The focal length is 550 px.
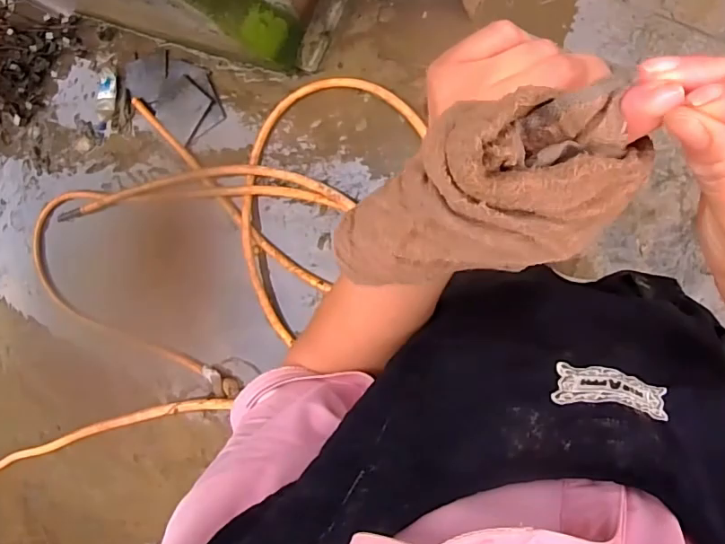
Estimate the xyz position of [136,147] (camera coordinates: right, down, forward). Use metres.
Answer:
(-0.766, -0.380, 1.686)

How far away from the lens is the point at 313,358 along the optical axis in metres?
0.373

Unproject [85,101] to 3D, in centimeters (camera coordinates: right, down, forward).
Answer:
(-102.9, -55.9, 173.6)

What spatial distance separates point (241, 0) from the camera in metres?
1.120

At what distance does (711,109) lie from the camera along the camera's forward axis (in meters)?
0.140

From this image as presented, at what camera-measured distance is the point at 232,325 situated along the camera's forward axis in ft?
5.215

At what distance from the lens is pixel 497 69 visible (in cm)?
21.7

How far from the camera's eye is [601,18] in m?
1.252

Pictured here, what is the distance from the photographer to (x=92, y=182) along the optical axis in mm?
1764

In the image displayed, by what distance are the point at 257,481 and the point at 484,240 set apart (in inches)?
6.53

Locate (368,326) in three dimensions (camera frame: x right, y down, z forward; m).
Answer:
(0.003, 0.035, 0.355)

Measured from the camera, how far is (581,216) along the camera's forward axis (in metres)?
0.171

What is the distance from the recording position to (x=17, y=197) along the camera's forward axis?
184.6 centimetres
